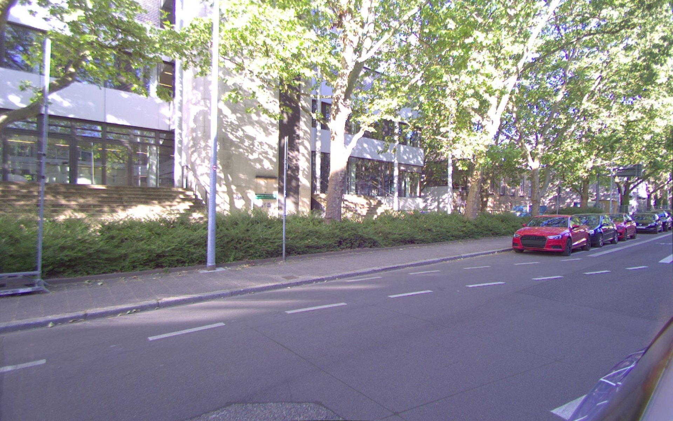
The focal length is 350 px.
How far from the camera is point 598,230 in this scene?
15.1 m

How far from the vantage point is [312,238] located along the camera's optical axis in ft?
33.9

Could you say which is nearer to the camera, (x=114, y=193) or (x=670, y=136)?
(x=114, y=193)

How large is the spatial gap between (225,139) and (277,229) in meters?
8.32

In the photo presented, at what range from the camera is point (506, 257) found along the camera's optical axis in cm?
1136

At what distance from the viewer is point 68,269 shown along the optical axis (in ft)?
21.7

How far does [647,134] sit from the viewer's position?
2757 cm

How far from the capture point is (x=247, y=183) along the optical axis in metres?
17.4

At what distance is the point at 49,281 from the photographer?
625 cm

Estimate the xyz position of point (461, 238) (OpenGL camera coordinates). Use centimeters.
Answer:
(570, -132, -1528)

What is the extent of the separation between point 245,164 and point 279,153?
2131mm

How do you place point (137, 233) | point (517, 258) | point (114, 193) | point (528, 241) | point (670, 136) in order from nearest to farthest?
point (137, 233)
point (517, 258)
point (528, 241)
point (114, 193)
point (670, 136)

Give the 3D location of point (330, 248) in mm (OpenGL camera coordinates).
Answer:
(-46, -1218, -10590)

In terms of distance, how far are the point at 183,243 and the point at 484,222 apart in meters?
14.0

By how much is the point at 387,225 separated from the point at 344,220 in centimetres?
221

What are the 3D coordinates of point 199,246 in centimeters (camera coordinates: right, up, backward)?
(-319, -93, -839)

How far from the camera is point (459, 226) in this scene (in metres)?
15.7

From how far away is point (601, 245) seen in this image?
50.0 ft

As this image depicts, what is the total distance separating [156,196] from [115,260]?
8.36 meters

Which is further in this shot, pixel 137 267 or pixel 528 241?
pixel 528 241

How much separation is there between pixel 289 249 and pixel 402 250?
13.7ft

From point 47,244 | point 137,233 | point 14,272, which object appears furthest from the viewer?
point 137,233

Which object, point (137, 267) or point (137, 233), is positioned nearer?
point (137, 267)
